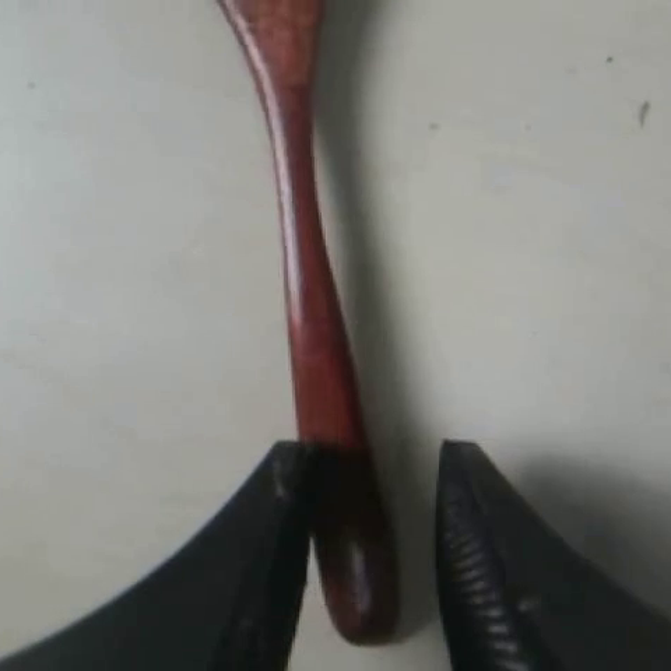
The gripper needs to line up with the reddish-brown spoon; what side-to-side move does that take in mm? No need to be exact. Answer in a sentence. My estimate is 18 mm left.
Please tell me the depth of the reddish-brown spoon as seen from the camera. Report lengths in mm. No need to be exact. Answer in a sentence. I'd estimate 128 mm.
Please report the up or down distance, in the wrist camera image, between the gripper's pointing line and the reddish-brown spoon. Report lengths in mm. No need to be exact. Answer in a sentence. Nudge it 75 mm up.
